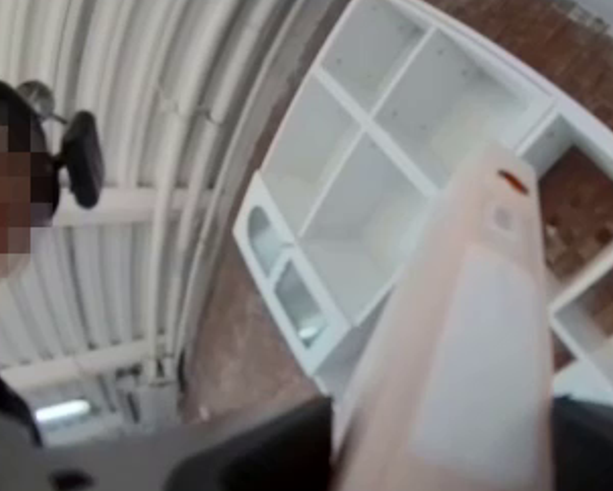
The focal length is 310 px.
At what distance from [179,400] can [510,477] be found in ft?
15.517

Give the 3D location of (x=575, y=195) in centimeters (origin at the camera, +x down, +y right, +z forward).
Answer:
(-13.4, 63.7, 54.5)

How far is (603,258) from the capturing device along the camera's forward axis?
325mm

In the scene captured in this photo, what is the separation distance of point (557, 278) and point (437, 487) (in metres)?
0.802

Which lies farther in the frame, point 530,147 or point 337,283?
point 337,283

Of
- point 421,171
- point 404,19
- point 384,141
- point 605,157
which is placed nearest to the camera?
point 605,157

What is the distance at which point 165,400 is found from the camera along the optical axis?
380.7cm

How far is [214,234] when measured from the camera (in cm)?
216.6

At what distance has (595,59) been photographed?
0.467 m

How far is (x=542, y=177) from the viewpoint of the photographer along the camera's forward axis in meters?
0.610

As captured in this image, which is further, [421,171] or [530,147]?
[421,171]

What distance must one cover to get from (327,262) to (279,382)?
1.174 metres

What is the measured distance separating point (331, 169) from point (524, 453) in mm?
1150

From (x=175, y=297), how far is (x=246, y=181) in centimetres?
113.6

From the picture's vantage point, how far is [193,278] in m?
2.339

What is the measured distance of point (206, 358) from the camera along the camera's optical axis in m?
2.874

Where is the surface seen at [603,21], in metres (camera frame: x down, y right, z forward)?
(-0.616, 0.684, 0.430)

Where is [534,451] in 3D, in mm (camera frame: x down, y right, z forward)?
(62, 61, 61)

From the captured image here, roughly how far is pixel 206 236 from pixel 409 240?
1518mm

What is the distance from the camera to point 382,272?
982 mm

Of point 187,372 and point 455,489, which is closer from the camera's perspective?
point 455,489

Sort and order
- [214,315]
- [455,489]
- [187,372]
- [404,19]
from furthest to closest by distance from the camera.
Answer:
[187,372]
[214,315]
[404,19]
[455,489]

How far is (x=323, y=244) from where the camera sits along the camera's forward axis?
3.185 ft
